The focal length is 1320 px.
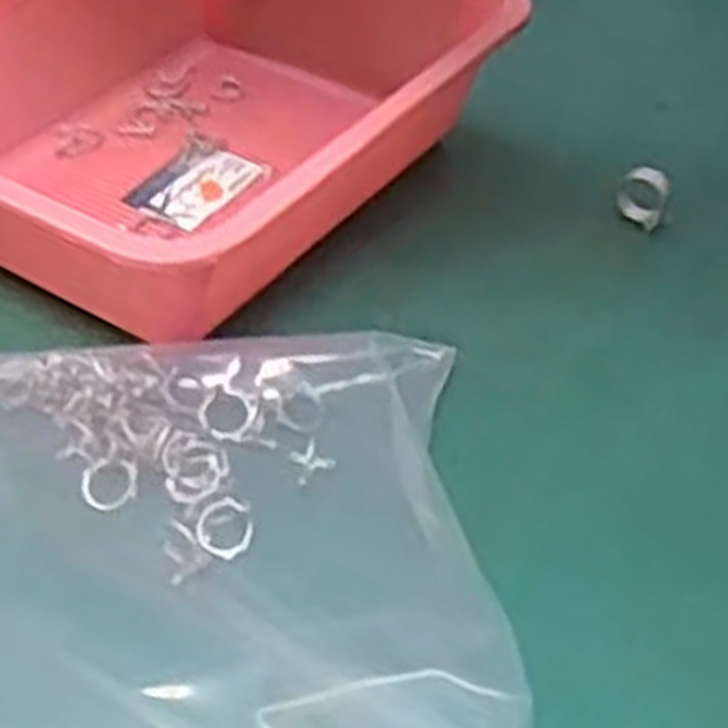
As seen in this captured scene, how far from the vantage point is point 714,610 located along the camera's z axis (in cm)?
49.0

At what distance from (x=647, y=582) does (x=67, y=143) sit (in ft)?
1.216

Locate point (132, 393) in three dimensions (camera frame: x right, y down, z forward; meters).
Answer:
(-0.095, 0.012, 0.536)

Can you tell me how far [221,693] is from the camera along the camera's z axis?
44.0 centimetres

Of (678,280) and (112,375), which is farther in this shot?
(678,280)

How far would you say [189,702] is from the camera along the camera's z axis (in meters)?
0.435

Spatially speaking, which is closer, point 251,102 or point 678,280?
point 678,280

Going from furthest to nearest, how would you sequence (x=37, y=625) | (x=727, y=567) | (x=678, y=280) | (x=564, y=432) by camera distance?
(x=678, y=280) → (x=564, y=432) → (x=727, y=567) → (x=37, y=625)

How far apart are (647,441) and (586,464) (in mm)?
33

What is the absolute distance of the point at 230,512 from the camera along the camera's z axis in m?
0.497

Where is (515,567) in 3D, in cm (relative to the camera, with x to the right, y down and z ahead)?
(5.6, 7.5, 48.9)

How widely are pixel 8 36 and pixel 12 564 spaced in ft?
1.063

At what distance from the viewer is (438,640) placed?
441 mm

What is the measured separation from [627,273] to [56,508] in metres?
0.303

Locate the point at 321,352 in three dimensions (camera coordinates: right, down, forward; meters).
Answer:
(-0.018, -0.005, 0.563)

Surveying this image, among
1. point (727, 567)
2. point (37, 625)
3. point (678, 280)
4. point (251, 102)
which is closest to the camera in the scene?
point (37, 625)

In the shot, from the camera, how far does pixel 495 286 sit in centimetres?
63.1

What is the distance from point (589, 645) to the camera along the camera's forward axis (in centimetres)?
47.0

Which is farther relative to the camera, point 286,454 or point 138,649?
point 286,454

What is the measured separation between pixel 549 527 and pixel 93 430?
18.2 centimetres

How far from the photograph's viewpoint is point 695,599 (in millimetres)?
493

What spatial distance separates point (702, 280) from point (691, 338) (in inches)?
1.67

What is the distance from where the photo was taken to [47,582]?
0.461m
